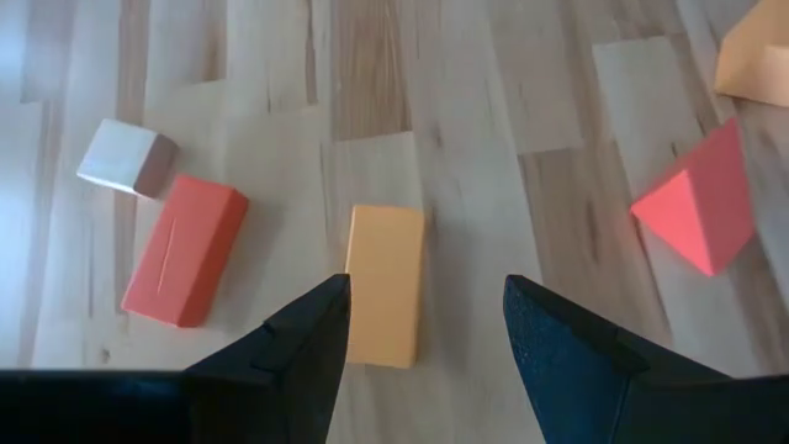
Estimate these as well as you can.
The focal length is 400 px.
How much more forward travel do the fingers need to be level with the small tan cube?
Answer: Approx. 83 millimetres
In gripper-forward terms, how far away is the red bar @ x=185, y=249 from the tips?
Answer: Approx. 55 millimetres
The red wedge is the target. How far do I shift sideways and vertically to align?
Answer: Right: 94 millimetres, up: 14 millimetres
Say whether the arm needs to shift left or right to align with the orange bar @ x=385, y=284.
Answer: Left
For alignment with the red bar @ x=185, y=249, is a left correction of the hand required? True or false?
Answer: True
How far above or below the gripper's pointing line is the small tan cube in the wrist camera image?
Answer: Up: 23 millimetres
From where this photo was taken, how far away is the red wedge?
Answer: Approx. 137 millimetres
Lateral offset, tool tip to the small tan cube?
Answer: Left: 134 millimetres
